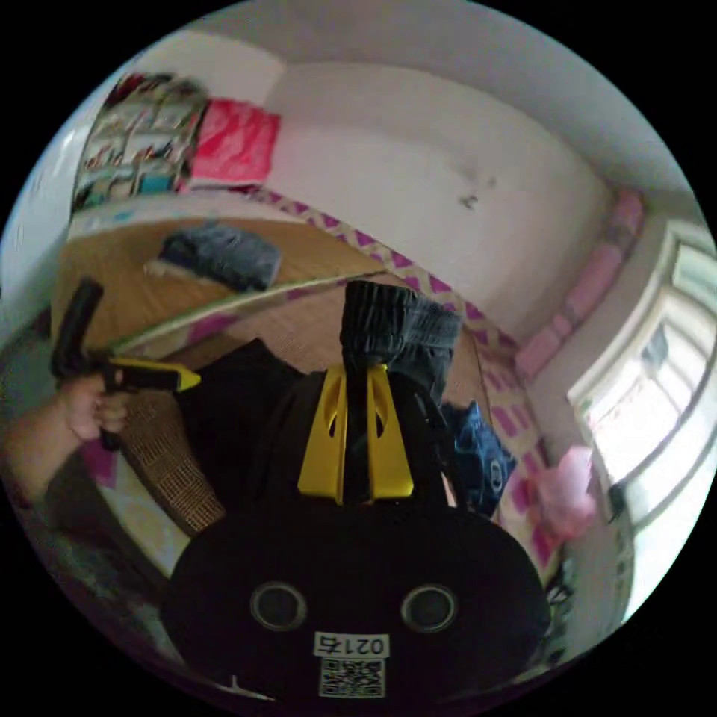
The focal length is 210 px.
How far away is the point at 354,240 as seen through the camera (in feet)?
7.214

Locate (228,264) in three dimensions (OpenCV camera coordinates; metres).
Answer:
(-0.472, -0.361, 0.637)

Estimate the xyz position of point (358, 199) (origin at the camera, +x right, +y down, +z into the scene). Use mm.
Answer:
(12, -1850, 1965)

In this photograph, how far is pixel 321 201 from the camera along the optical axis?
6.884ft

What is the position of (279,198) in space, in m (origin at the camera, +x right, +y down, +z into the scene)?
(-1.057, -2.230, 2.216)

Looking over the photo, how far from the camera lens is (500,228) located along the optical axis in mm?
1581

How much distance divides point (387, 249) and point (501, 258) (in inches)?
48.90

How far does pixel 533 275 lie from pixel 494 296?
1.719 ft

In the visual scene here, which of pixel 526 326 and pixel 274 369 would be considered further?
pixel 526 326

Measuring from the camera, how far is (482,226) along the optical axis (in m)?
1.654

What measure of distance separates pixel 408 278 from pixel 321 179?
1654 millimetres

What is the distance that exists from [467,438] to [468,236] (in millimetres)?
2070

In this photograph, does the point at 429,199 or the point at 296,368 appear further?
the point at 429,199

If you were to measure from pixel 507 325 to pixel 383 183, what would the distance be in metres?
2.078

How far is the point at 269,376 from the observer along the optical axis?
482 mm

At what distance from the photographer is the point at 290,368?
0.541 m

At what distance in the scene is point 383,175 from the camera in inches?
69.12

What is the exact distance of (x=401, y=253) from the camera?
6.864ft

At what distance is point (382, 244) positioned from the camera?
2.119 metres

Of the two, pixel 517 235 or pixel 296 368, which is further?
pixel 517 235

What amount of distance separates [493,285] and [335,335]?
6.576ft
